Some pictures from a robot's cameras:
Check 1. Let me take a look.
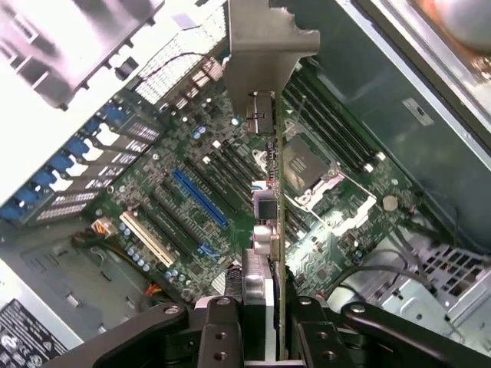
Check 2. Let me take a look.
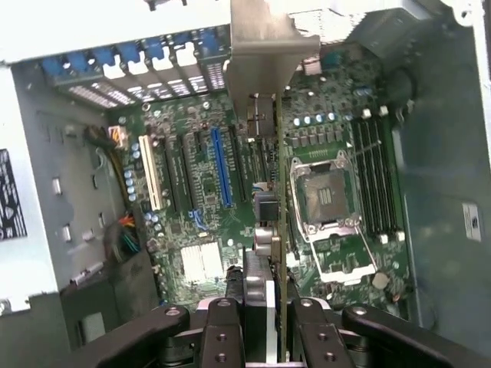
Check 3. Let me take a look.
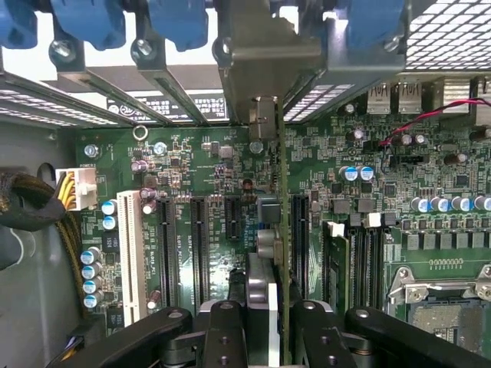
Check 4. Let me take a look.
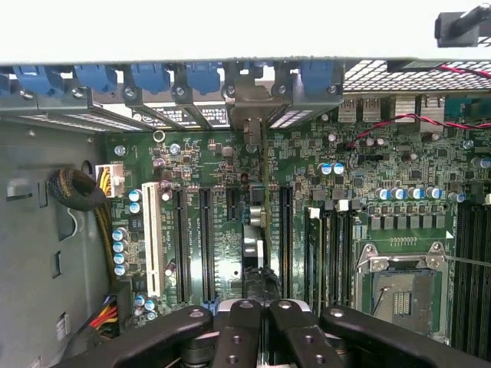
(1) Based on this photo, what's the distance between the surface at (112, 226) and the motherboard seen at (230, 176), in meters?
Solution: 0.100 metres
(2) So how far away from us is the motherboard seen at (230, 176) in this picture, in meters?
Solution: 0.233 metres
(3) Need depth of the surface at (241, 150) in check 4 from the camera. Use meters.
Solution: 0.232 metres
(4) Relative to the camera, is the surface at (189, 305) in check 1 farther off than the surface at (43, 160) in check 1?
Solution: yes
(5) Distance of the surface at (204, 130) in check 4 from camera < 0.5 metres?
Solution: yes
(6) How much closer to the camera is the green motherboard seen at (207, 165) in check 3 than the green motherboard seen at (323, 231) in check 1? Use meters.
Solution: 0.193 metres
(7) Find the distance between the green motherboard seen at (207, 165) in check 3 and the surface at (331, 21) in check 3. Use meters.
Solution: 0.124 metres
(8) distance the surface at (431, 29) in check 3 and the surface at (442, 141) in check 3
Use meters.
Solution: 0.109 metres
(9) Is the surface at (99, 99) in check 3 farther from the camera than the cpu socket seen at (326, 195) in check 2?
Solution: no
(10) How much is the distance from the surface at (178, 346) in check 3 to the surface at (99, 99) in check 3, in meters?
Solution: 0.092 metres
